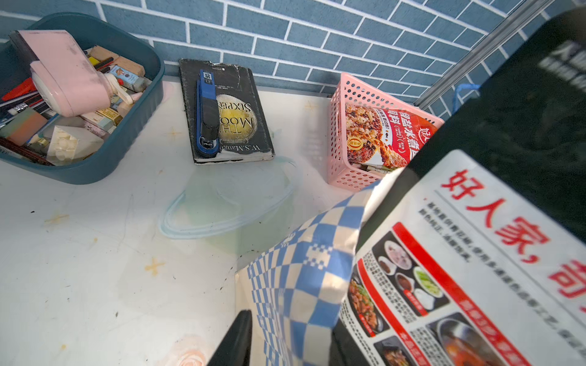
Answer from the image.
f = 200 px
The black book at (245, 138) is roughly 0.15 meters across.
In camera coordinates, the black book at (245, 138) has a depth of 0.39 meters.
